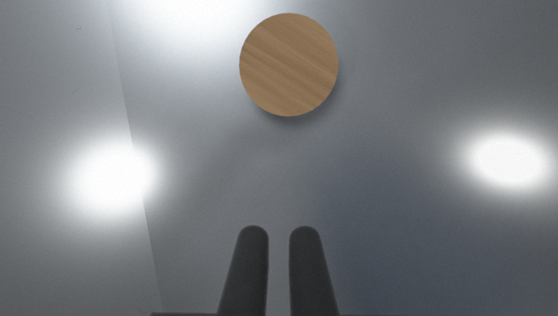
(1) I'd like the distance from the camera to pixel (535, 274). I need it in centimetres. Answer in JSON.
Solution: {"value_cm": 24.7}
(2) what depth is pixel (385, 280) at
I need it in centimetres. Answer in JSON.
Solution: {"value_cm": 24.3}
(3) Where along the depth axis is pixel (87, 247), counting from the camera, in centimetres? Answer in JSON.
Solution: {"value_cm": 22.8}
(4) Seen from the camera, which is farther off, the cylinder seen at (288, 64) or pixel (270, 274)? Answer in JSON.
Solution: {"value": "pixel (270, 274)"}
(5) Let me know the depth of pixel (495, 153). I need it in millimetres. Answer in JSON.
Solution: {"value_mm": 225}
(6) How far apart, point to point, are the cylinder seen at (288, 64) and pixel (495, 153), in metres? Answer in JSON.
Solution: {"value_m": 0.162}
